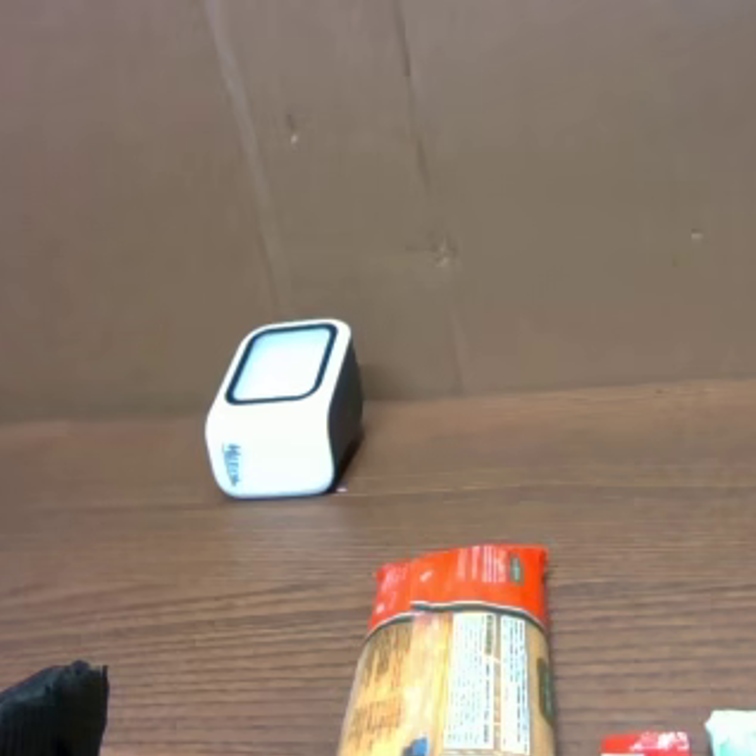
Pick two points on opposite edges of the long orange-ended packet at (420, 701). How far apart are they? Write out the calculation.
Actual span: about 8.4 cm
Opposite edges: (349, 701), (552, 701)
Span in pixels = 552 - 349 = 203 px
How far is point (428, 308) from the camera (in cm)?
62.6
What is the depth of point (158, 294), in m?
0.671
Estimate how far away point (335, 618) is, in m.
0.408
